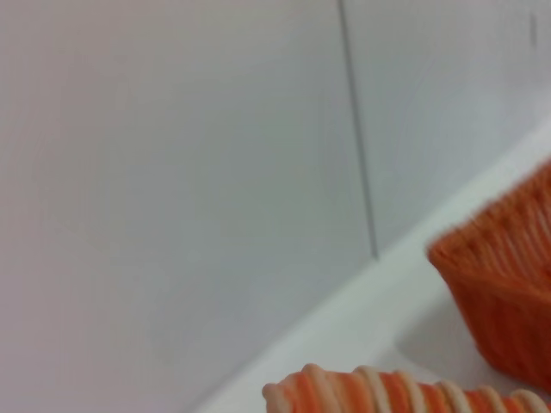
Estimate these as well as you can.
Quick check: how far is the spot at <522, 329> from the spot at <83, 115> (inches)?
11.6

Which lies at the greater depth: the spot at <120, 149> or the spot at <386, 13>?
spot at <386, 13>

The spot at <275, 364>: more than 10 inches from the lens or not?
yes

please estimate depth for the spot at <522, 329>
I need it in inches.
13.0

